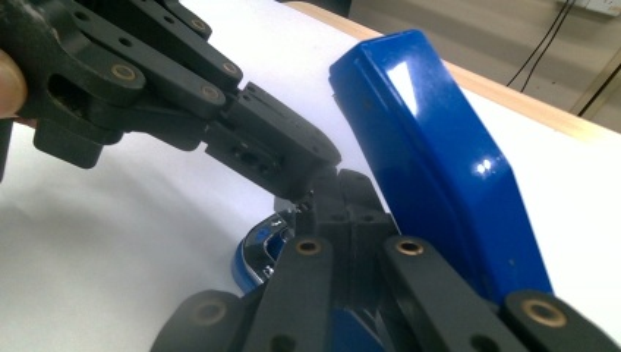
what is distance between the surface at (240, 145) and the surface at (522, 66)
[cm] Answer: 133.5 centimetres.
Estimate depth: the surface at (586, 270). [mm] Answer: 154 millimetres.
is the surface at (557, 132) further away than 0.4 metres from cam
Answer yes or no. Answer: No.
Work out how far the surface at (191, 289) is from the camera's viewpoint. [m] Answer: 0.127 metres.
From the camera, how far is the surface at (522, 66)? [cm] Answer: 112.0 centimetres.
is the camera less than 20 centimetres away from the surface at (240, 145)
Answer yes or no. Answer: Yes.
